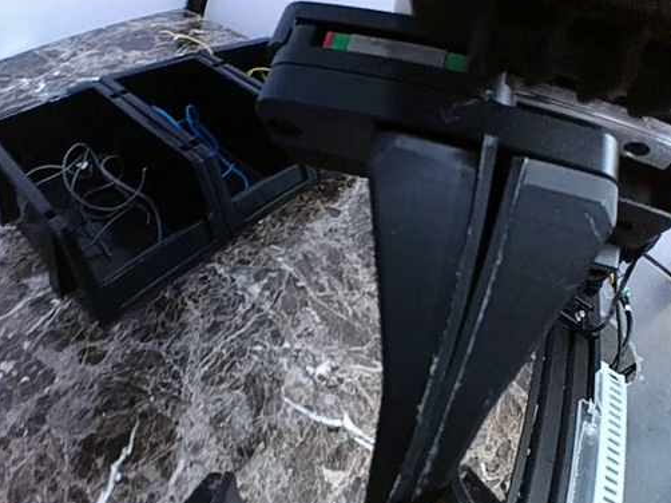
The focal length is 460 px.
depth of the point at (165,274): 28.7 cm.
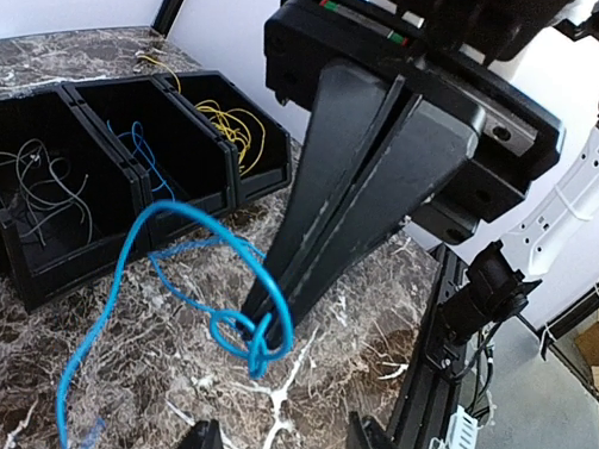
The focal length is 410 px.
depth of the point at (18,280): 22.2 cm.
